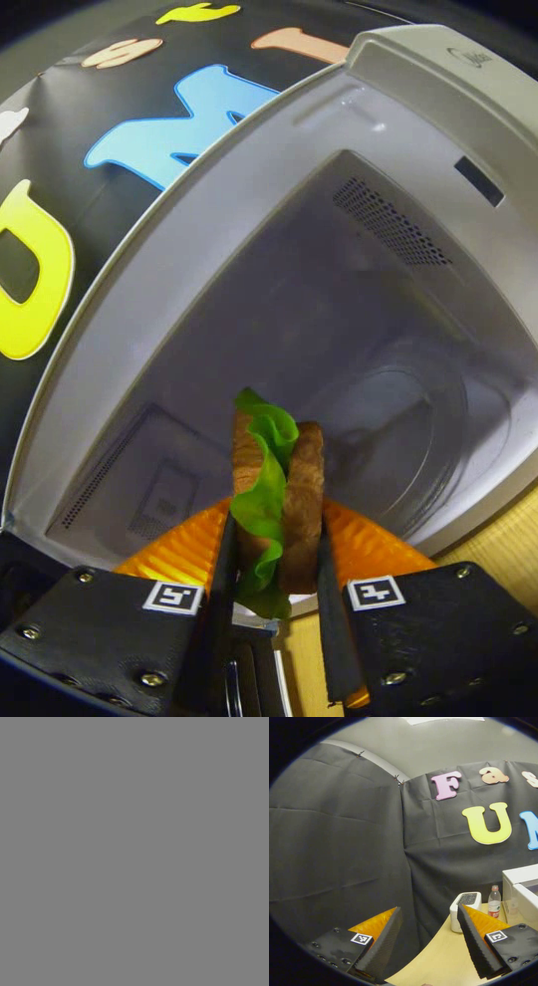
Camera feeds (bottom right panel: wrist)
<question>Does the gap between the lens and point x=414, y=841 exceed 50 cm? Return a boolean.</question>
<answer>true</answer>
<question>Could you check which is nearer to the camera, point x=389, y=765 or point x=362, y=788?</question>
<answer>It looks like point x=362, y=788 is nearer.</answer>
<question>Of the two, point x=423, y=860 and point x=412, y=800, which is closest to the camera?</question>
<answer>Point x=423, y=860, I think.</answer>
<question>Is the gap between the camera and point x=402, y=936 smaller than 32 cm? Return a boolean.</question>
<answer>false</answer>
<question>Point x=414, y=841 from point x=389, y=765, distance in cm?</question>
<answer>Straight line: 223.2 cm.</answer>
